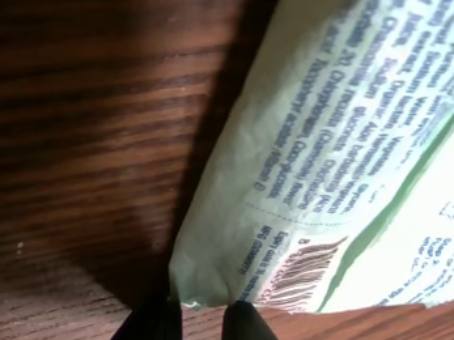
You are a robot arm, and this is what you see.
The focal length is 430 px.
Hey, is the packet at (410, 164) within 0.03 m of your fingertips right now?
No.
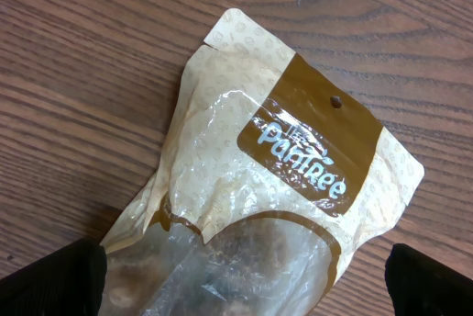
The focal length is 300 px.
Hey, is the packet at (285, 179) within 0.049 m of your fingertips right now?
No.
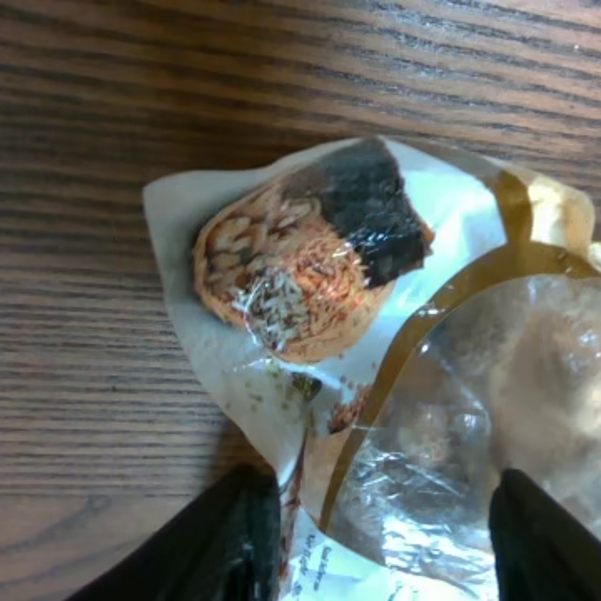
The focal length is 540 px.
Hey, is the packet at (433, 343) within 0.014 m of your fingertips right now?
No.
